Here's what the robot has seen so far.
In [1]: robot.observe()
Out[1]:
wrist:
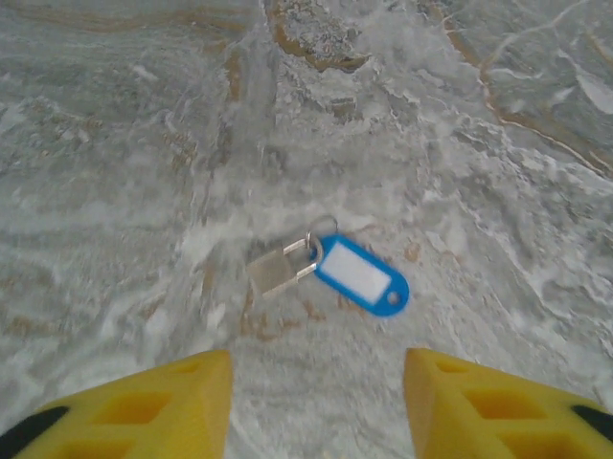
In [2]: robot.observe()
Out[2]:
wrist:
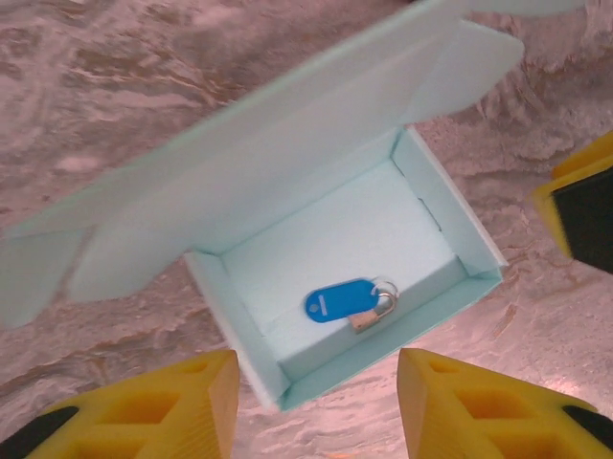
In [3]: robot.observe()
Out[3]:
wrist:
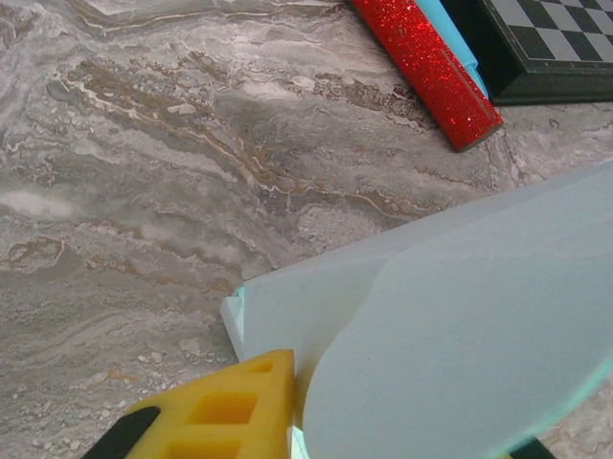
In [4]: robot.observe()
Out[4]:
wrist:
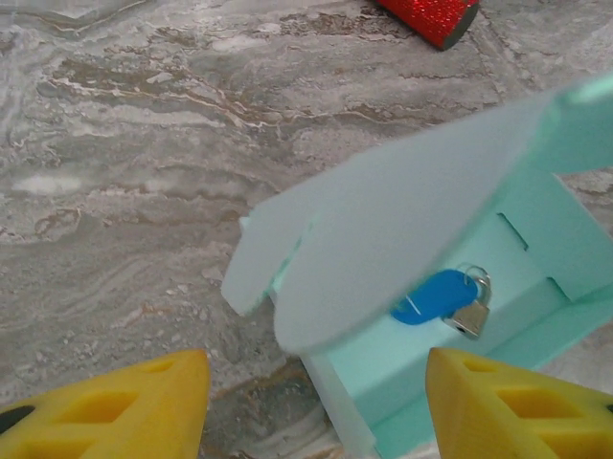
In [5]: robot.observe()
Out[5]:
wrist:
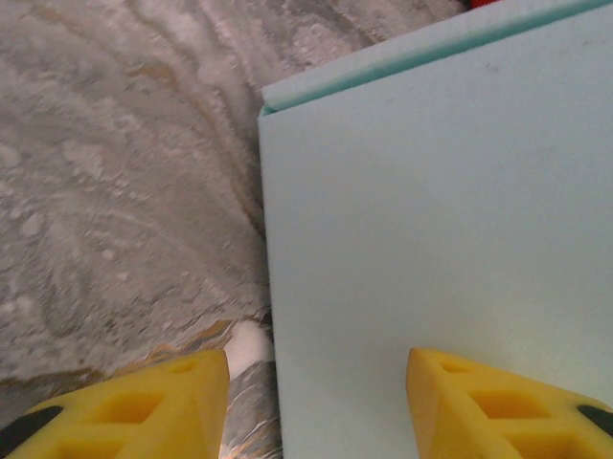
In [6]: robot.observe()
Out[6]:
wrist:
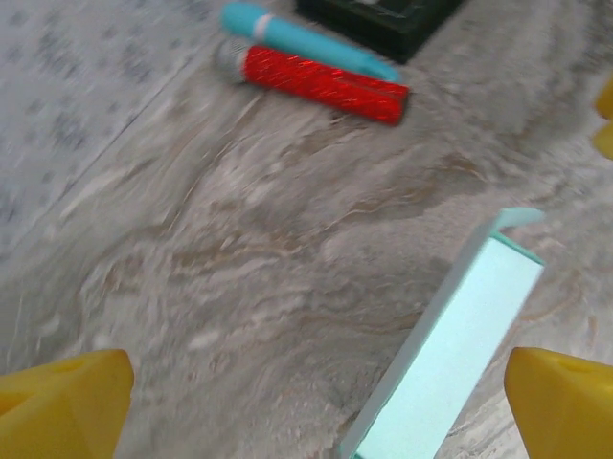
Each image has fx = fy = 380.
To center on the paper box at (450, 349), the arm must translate right.
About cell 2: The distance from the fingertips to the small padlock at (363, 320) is 15.2 cm.
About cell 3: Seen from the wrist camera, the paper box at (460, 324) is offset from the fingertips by 2.4 cm right.
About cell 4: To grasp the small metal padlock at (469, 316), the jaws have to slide right.
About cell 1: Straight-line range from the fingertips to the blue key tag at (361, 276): 8.1 cm.
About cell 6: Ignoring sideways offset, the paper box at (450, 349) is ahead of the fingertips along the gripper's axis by 8.9 cm.
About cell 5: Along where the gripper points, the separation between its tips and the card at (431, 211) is 1.7 cm.
